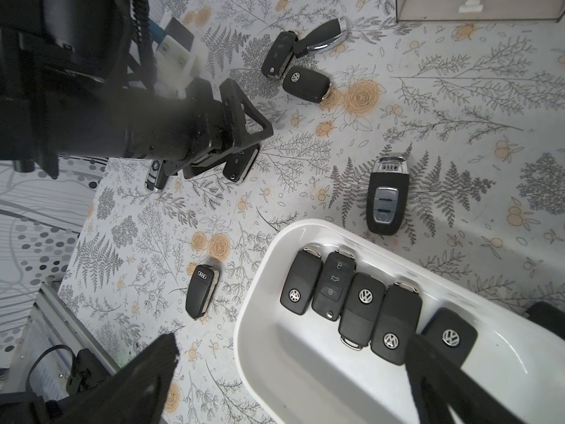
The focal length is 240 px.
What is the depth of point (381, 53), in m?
0.292
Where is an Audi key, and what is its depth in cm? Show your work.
Pixel: (202, 291)
Edge pixels: (190, 316), (209, 265)
Size in the image = √((209 - 190)² + (316 - 265)²) = 54 px
Physical size ≈ 7.0 cm
Depth = focal length · physical size / size in the image = 240 · 7.0 / 54 = 31.1 cm
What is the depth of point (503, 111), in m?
0.230
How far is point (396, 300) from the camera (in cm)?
22.4
